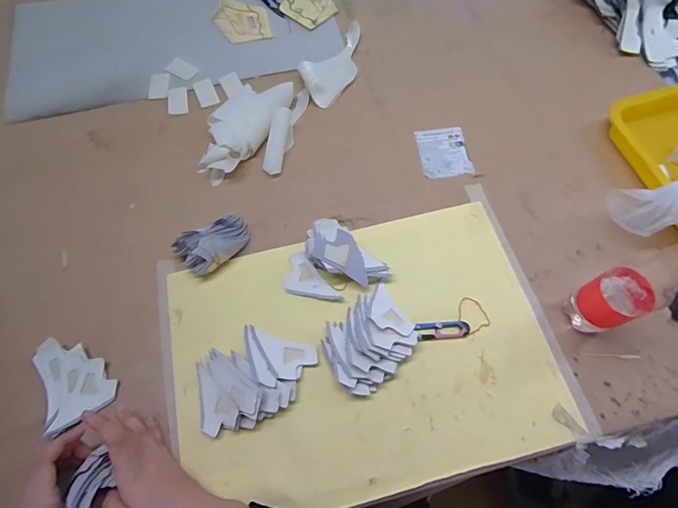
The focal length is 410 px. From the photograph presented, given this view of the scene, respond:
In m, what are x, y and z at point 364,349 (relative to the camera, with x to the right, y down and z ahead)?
(0.030, 0.109, 0.468)

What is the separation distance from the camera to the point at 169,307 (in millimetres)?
522

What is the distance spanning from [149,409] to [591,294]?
0.51 metres

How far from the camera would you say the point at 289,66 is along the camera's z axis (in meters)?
0.69

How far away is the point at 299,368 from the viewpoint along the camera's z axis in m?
0.48

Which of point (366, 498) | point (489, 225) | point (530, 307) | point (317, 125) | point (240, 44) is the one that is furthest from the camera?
point (240, 44)

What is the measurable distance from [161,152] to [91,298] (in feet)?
0.76

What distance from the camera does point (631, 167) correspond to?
58.6 cm

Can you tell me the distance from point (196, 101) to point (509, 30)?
21.64 inches

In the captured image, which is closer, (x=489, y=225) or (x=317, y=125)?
(x=489, y=225)

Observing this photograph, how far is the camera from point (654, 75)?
0.66 metres

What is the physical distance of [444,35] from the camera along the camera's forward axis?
28.03 inches

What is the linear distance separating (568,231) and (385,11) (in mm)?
501

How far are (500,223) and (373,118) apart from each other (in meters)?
0.25

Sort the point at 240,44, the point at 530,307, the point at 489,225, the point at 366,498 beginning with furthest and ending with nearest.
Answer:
the point at 240,44 → the point at 489,225 → the point at 530,307 → the point at 366,498

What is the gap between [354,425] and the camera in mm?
462

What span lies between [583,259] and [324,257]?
1.115 ft

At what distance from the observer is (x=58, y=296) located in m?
0.52

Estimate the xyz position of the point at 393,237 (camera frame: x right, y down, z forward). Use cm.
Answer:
(7.4, -2.2, 55.7)

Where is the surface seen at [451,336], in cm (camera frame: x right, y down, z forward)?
(13.6, 10.0, 49.4)

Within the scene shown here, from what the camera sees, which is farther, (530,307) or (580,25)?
(580,25)

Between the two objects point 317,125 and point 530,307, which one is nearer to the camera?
point 530,307

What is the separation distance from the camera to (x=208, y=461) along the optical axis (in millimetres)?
445
